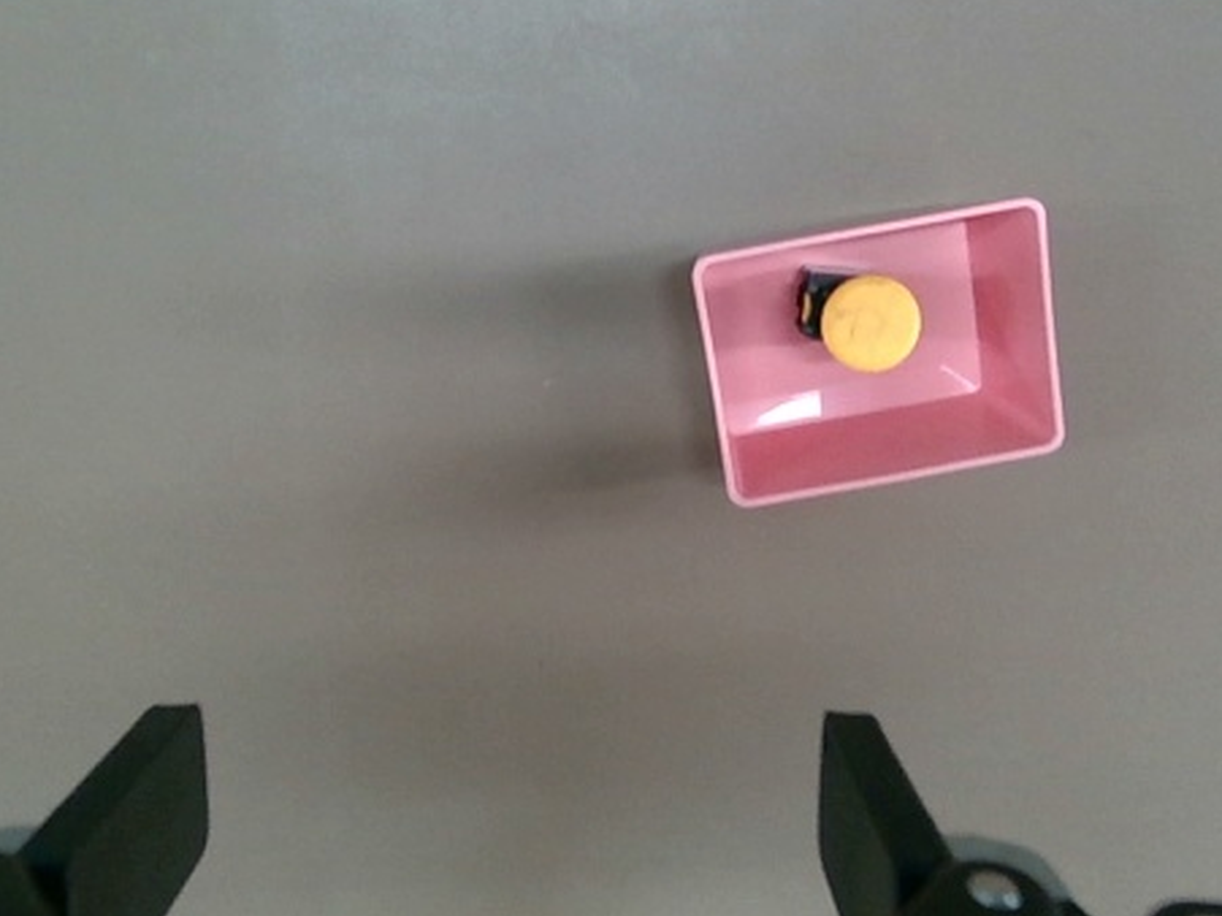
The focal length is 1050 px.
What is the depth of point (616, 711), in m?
0.541
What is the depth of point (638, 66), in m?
0.472
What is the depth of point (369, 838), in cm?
55.5
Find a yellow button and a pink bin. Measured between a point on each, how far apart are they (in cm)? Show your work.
Yellow button: at (876, 326), depth ≈ 41.5 cm
Pink bin: at (881, 470), depth ≈ 44.9 cm
Gap across the image ≈ 6.2 cm
Depth gap = 44.9 - 41.5 = 3.4 cm
Total distance = sqrt(gap across the image^2 + depth gap^2) = sqrt(6.2^2 + 3.4^2) = 7.1 cm
